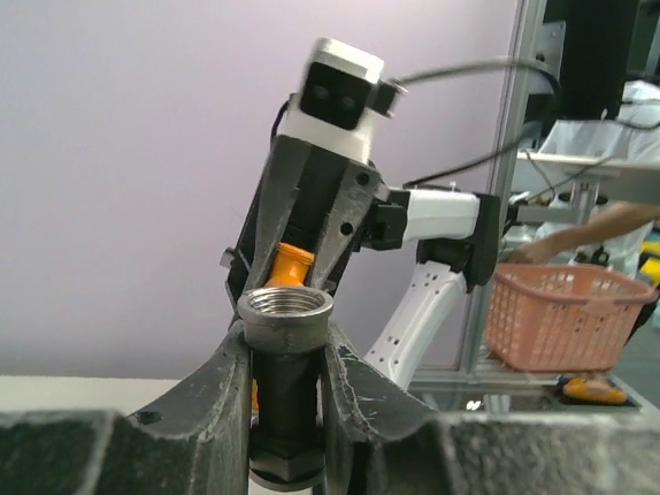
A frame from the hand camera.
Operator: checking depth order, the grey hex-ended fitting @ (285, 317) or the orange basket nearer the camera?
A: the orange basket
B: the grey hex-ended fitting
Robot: B
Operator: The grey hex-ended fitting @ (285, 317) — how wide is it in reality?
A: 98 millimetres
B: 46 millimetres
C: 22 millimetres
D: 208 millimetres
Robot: C
